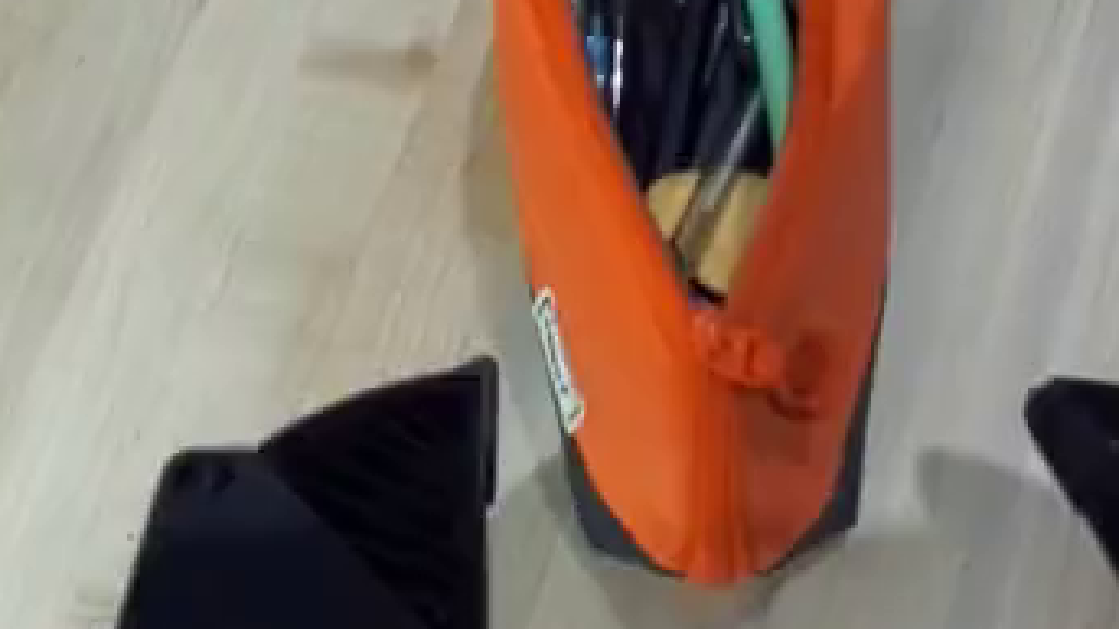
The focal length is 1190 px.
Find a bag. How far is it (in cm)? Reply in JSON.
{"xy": [712, 376], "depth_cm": 26.1}
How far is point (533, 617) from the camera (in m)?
0.35
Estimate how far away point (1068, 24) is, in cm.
36.5
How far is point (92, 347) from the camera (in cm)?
39.3
